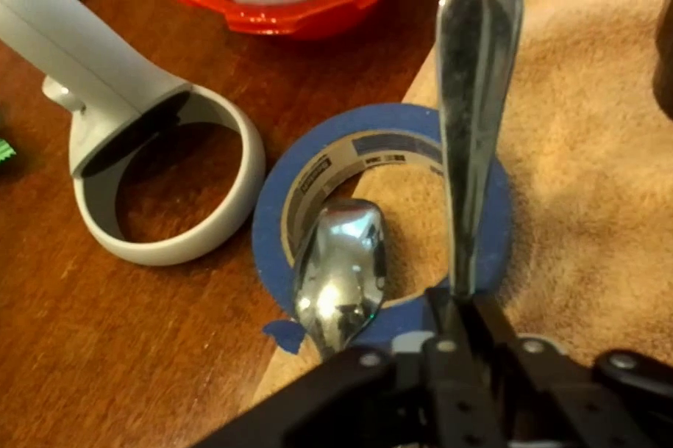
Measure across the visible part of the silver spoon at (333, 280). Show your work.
Actual size ≈ 3.6 cm
Edge pixels: (295, 280), (385, 280)
Apparent size = 385 − 295 = 90 px
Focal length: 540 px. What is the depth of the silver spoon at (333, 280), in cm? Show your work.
Depth = focal length × actual size / apparent size = 540 × 3.6 / 90 = 21.6 cm
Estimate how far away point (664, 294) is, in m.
0.209
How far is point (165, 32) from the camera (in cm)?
32.8
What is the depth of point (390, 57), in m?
0.285
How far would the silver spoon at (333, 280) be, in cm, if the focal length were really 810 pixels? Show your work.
Depth = focal length × actual size / apparent size = 810 × 3.6 / 90 = 32.4 cm
